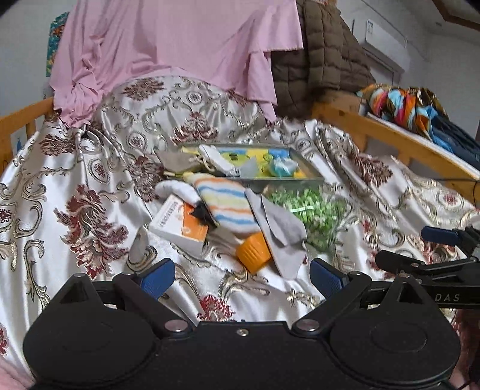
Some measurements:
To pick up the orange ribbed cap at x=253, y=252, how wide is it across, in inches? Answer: 1.7 inches.
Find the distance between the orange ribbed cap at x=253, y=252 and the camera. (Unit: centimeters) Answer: 29.2 centimeters.
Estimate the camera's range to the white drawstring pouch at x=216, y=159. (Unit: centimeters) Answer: 50.4 centimeters.
